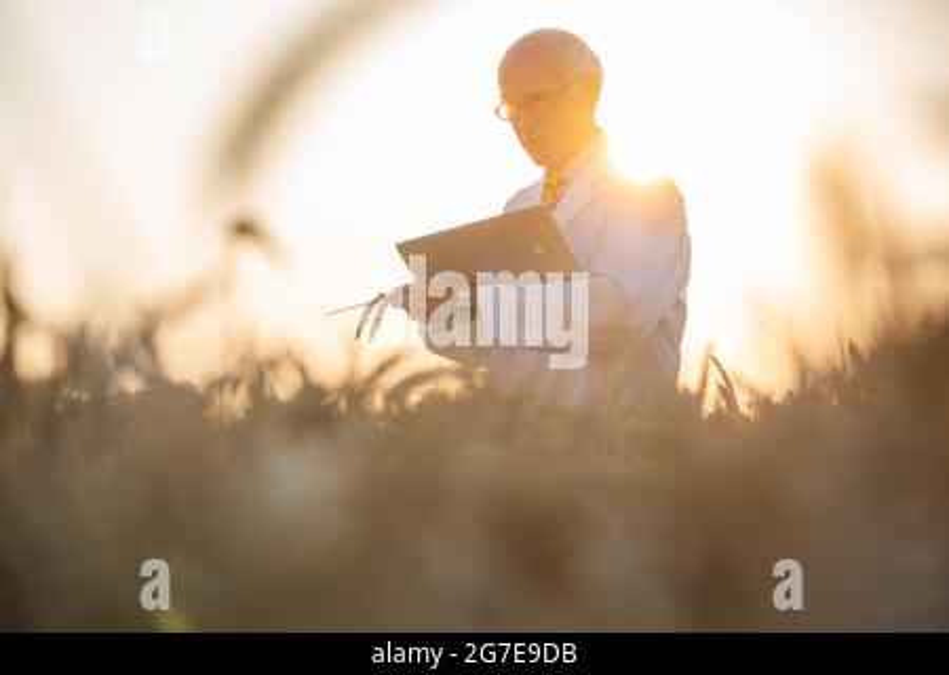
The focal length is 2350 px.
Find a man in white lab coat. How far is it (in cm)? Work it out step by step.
Pixel: (593, 233)
Opposite edges: (551, 30), (627, 401)
Apparent size = √((627 − 551)² + (401 − 30)²) = 379 px
Real size ≈ 66.0 cm
Distance = focal length × real size / apparent size = 2350 × 66.0 / 379 = 409.2 cm
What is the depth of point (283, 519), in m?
2.112
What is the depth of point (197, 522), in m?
2.142
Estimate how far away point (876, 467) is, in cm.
212.5
